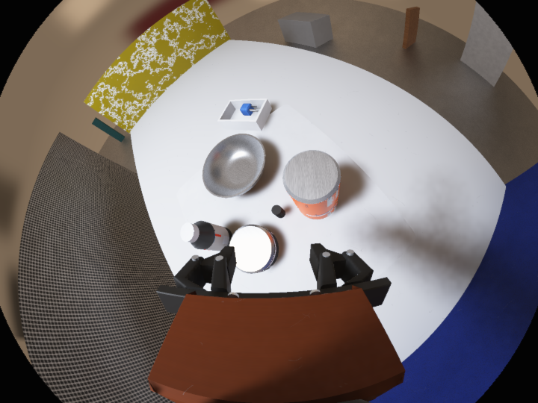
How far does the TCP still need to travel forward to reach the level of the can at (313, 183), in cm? 10.7 centimeters more.
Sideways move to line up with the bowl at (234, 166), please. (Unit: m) I'd say 0.080 meters to the left.
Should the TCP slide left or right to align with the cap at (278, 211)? Right.
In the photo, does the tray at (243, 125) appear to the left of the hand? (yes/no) Yes.
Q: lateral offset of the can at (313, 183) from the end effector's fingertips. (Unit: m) Something like 0.050 meters to the right.
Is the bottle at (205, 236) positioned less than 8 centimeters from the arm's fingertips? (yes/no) No.
